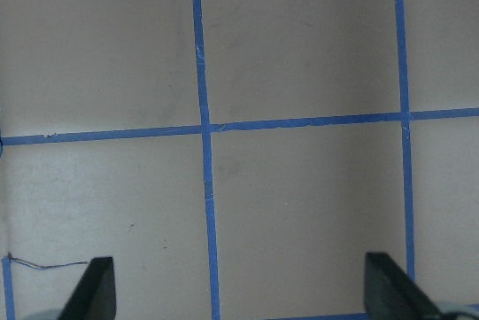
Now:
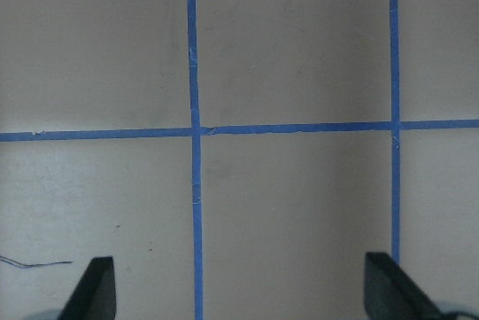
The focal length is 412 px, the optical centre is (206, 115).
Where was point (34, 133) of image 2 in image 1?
[45, 135]
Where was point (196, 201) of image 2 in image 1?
[208, 198]
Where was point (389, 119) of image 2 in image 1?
[398, 109]
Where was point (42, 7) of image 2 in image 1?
[49, 11]
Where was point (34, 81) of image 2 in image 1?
[44, 85]
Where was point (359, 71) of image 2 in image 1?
[366, 63]
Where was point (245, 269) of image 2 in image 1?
[260, 264]
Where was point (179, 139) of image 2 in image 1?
[189, 137]
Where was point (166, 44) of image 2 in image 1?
[174, 43]
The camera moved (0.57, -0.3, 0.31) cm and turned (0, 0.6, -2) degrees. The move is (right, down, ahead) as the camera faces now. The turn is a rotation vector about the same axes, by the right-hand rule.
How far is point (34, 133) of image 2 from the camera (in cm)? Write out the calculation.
Same point in image 1: (45, 135)
Lens distortion: small
Without the rotation = (45, 135) rotated by (0, -0.6, 2) degrees = (39, 129)
Parallax in x = 39 − 34 = 5 px, too small to triangulate
Depth ≈ 48.2 cm
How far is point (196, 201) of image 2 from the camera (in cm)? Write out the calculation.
Same point in image 1: (208, 198)
Lens distortion: small
Without the rotation = (208, 198) rotated by (0, -0.6, 2) degrees = (201, 198)
Parallax in x = 201 − 196 = 5 px, too small to triangulate
Depth ≈ 48.9 cm
